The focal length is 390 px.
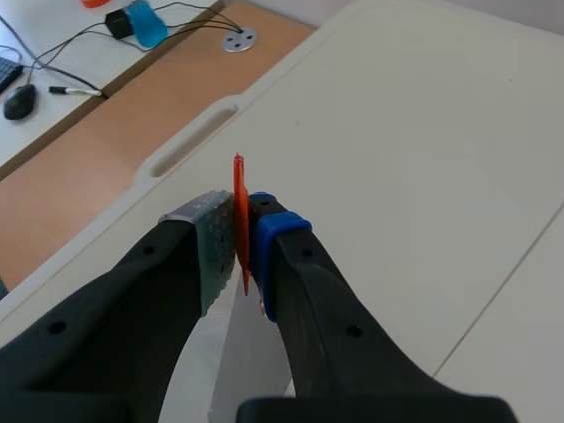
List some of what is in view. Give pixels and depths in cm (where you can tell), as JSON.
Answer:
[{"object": "orange handle", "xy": [239, 195]}, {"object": "mouse", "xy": [20, 103], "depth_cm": 78.9}]

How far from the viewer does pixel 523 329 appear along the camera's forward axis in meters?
0.236

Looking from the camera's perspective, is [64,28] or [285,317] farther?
[64,28]

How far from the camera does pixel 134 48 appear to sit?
834mm

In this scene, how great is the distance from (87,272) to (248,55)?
0.576 m

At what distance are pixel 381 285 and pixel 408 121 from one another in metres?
0.145

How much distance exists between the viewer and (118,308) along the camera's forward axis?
0.071 meters

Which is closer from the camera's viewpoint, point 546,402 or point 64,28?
point 546,402

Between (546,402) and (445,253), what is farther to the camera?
(445,253)

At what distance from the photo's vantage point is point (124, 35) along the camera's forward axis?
0.858 meters

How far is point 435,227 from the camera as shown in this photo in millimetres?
278

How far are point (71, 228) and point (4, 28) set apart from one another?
756mm

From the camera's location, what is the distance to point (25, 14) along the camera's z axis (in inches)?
40.49

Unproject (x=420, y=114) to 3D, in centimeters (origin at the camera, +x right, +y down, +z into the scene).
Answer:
(11.7, -8.2, 32.9)

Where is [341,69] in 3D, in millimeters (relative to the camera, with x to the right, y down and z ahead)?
(57, -137, 373)

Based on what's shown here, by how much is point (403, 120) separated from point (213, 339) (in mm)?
230

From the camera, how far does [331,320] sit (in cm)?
6.9

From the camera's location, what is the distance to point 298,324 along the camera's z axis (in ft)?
0.269
